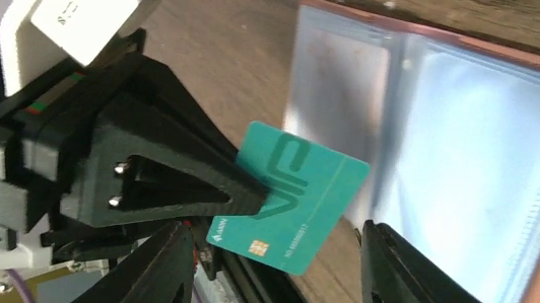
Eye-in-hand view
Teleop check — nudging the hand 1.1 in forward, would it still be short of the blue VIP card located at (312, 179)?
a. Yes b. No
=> a.
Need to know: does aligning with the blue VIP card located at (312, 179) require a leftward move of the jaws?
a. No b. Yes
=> a.
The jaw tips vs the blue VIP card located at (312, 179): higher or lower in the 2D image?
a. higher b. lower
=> b.
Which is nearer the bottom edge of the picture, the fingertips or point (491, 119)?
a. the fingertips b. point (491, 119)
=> a.
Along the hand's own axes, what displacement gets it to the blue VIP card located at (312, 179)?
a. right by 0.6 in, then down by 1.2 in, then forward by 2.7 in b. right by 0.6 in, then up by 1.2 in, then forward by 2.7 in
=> a.
